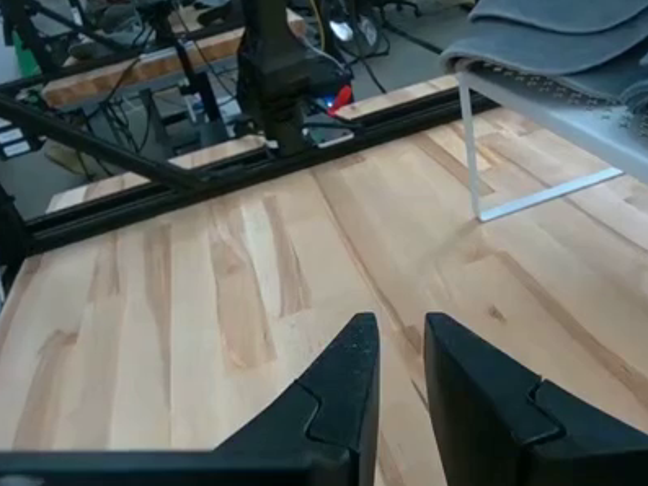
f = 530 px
From the viewpoint of this photo, the surface at (190, 69) is 1546mm away.
Between the surface at (549, 258) and the surface at (637, 126), the one more in the foreground is the surface at (637, 126).
In camera coordinates, the surface at (417, 90) has a depth of 823mm.
